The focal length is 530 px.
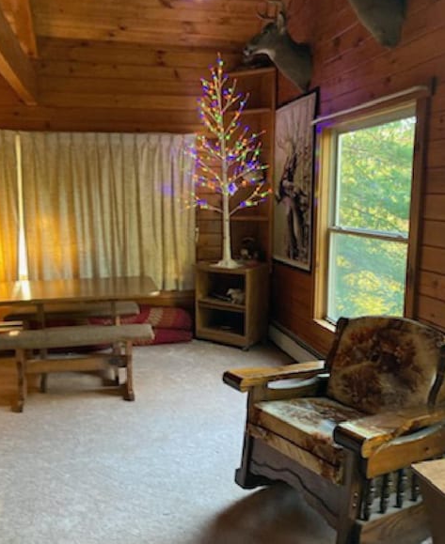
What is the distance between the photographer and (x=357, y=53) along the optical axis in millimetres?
3093

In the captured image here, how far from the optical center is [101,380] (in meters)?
3.75

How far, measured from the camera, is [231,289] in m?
4.71

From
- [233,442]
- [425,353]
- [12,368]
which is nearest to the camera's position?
[425,353]

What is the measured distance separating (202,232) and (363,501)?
141 inches

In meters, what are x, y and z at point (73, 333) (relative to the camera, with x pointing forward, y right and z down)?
(3.41, -0.97, 0.40)

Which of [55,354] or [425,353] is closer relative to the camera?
[425,353]

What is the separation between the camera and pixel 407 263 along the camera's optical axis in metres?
2.57

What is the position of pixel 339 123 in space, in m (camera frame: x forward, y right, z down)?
(3.36, 0.74, -0.94)

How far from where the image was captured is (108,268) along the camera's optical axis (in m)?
4.98

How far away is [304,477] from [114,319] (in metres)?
2.34

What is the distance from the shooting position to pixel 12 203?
4708 mm

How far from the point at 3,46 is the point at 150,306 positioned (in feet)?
8.74

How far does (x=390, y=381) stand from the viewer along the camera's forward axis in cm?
209

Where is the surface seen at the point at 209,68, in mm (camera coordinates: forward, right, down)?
(4909, -123, -1891)

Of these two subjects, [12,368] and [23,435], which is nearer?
[23,435]

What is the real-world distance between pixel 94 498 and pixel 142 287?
6.29 feet

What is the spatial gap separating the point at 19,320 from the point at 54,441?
1823 mm

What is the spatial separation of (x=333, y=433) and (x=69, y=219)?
3716mm

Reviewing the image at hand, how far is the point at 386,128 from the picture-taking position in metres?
2.93

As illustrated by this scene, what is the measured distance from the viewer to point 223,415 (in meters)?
3.13

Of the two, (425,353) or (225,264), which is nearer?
(425,353)

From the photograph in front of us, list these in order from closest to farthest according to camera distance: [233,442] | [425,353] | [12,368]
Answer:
1. [425,353]
2. [233,442]
3. [12,368]
